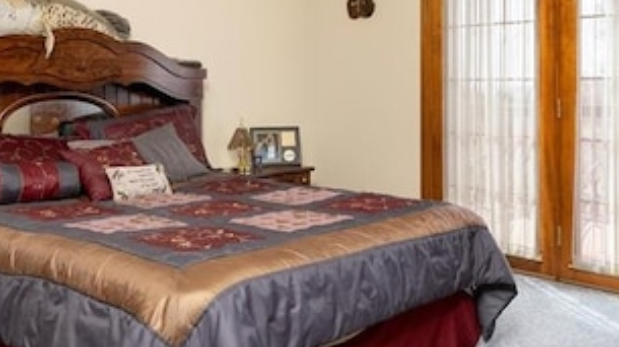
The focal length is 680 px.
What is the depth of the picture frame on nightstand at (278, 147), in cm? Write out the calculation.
Edge pixels: (250, 147), (301, 147)
Physical size ≈ 34.8 cm
Apparent size = 301 − 250 = 51 px
Depth = focal length × physical size / apparent size = 680 × 34.8 / 51 = 464.0 cm
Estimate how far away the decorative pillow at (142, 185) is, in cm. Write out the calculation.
Edge pixels: (109, 184), (169, 181)
Physical size ≈ 29.2 cm
Apparent size = √((169 − 109)² + (184 − 181)²) = 60 px
Depth = focal length × physical size / apparent size = 680 × 29.2 / 60 = 330.9 cm
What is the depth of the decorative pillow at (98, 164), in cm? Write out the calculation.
Edge pixels: (67, 159), (143, 159)
Physical size ≈ 36.9 cm
Apparent size = 143 − 67 = 76 px
Depth = focal length × physical size / apparent size = 680 × 36.9 / 76 = 330.2 cm
